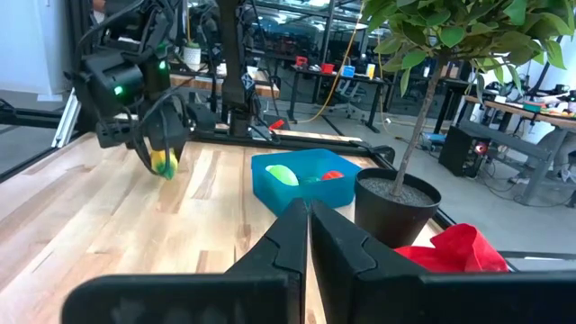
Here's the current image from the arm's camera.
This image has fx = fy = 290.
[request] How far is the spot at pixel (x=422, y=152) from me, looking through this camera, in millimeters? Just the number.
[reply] 3958
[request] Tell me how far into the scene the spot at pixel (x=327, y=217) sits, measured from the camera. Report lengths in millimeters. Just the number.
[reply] 88
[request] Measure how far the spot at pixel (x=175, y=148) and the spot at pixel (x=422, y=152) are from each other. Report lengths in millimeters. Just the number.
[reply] 4032
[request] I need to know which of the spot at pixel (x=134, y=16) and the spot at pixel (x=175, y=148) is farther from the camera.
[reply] spot at pixel (x=175, y=148)
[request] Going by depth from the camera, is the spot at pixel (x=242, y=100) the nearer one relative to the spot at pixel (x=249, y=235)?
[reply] No
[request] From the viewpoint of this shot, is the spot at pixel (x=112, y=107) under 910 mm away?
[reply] Yes
